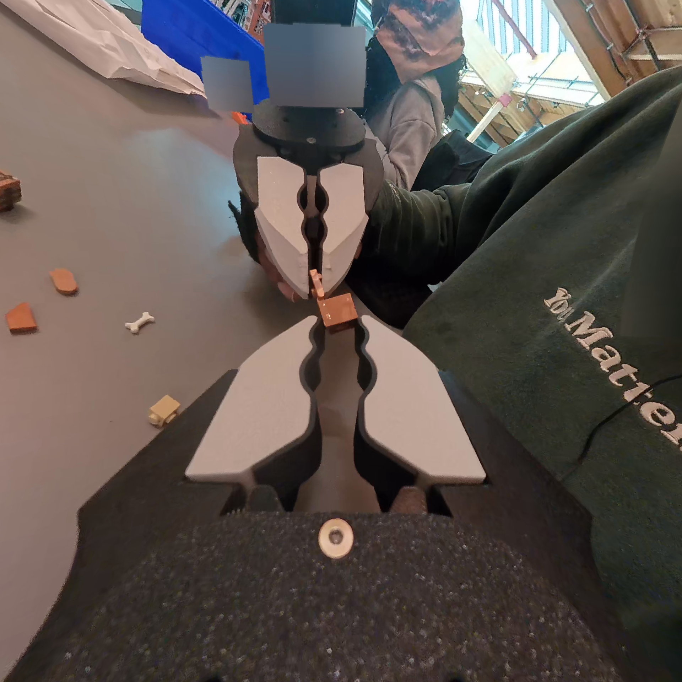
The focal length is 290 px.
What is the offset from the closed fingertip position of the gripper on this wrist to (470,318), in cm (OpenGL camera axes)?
(12.3, 1.2, -12.5)

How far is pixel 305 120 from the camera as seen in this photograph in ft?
0.60

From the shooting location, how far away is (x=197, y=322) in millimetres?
181

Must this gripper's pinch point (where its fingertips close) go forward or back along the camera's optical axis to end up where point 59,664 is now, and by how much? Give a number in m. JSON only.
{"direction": "back", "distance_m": 0.107}

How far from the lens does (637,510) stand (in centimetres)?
15.2

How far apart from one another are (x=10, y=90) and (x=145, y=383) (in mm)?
269

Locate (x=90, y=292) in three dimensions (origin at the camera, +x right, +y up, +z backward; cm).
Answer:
(-13.4, 2.6, -15.4)

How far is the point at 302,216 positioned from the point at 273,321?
0.304ft

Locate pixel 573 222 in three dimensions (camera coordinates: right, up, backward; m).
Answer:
(0.198, 0.101, -0.244)

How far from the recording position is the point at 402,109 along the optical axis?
85.8 centimetres

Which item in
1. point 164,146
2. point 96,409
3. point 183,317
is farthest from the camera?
point 164,146

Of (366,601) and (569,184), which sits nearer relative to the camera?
(366,601)

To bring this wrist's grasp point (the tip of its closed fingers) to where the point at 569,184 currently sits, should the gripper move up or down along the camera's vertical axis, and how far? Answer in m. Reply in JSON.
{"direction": "up", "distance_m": 0.131}

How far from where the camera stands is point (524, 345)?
0.740ft

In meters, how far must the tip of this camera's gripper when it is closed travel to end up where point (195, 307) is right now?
0.10

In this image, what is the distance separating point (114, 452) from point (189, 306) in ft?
0.32

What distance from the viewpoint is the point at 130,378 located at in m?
0.14

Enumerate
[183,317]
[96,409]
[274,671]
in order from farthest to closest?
[183,317]
[96,409]
[274,671]

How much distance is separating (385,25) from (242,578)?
3.698ft

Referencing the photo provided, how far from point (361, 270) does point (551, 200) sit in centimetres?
19.3

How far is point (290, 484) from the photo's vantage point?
0.240 ft

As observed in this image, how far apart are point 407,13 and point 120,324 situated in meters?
1.05

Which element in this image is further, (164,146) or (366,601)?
(164,146)

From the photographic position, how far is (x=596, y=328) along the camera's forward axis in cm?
19.6

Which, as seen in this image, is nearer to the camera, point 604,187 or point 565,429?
point 565,429

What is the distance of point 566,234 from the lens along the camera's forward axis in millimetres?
245

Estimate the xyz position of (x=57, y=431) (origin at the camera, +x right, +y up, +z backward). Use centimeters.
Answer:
(-11.0, -3.5, -11.1)
